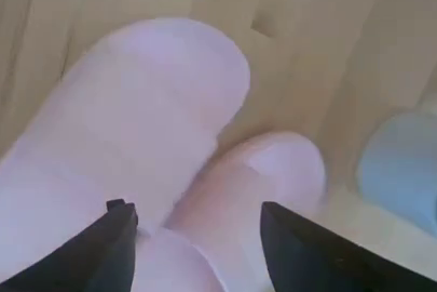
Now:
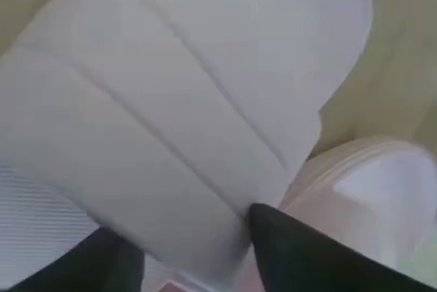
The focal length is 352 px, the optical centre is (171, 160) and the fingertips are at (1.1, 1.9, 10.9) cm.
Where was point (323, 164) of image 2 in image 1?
[241, 145]
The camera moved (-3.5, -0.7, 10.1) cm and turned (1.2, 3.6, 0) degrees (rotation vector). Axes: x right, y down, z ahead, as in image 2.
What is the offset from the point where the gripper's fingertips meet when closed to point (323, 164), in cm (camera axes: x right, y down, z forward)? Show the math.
In image 1: (241, 145)
Lens distortion: small
Corrected for the turn = (241, 145) rotated by (-1.2, -3.6, 0) degrees = (218, 153)
Parallax in x = 218 - 323 = -105 px
Pixels from centre = 218 - 171 = 47 px
Depth = (focal length * move right - pixels from centre * move ahead) / parallax = (352 * (-3.5) - 47 * 10.1) / (-105) = (-1232 - 474.7) / (-105) = -1706.7 / (-105) = 16.3 cm
Right of the camera = (x - centre x) * depth / focal length = (323 - 171) * 16.3 / 352 = 7.0 cm
Down from the camera = (y - centre y) * depth / focal length = (164 - 160) * 16.3 / 352 = 0.2 cm
Offset = (right, down, depth) - fingertips = (7.0, 0.2, 16.3) - (1.1, 1.9, 10.9) = (5.9, -1.7, 5.4) cm
Between the fingers? no
